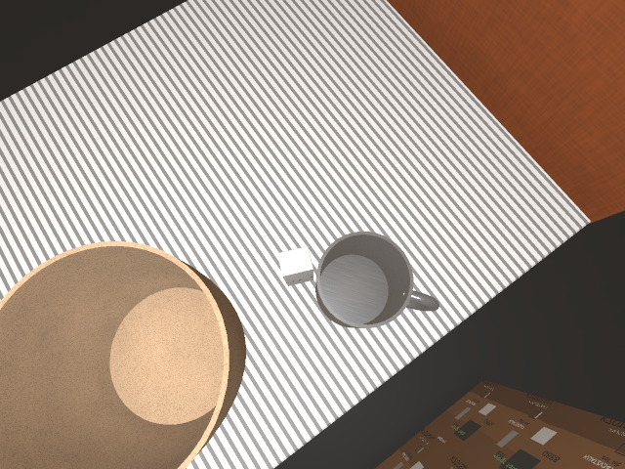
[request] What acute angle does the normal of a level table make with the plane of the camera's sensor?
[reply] About 76°.
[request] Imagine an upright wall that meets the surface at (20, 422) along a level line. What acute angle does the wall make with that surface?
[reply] About 1°.
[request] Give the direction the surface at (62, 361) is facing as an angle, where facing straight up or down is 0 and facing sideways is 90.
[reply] About 83°.
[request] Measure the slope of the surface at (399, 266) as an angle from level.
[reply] About 90°.
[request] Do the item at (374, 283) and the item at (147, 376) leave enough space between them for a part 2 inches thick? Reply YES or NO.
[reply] YES.
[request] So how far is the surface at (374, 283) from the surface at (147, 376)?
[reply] About 10 inches.
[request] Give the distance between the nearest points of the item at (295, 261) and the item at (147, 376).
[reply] About 2 inches.
